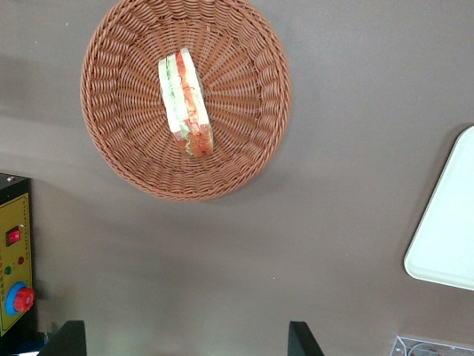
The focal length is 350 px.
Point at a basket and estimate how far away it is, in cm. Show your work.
Pixel: (125, 141)
Edges: (81, 99), (290, 99)
Apparent size = 290 - 81 = 209 px
True size: about 29.0 cm
Distance = focal length * true size / apparent size = 350 * 29.0 / 209 = 48.6 cm
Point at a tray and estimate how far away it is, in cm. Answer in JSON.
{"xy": [461, 221], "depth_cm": 55.5}
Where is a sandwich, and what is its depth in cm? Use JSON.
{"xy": [185, 104], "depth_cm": 42.3}
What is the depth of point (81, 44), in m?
0.508
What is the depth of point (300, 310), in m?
0.632
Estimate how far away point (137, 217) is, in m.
0.593
